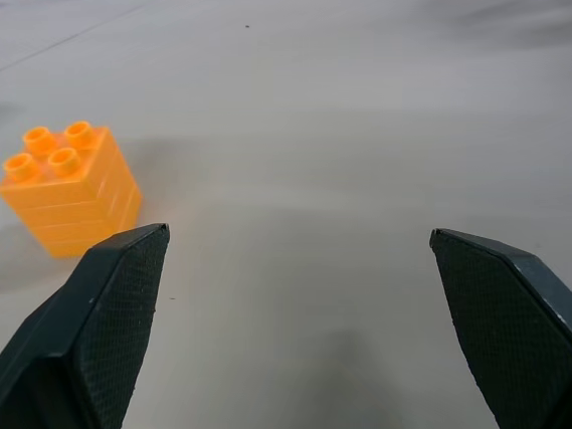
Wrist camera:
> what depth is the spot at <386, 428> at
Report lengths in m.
0.092
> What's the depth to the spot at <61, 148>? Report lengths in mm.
143
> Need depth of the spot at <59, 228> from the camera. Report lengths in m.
0.144
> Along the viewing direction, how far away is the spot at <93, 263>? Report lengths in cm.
7.0
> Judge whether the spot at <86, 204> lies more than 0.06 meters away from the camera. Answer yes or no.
Yes.
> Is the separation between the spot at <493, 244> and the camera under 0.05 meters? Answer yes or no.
No.
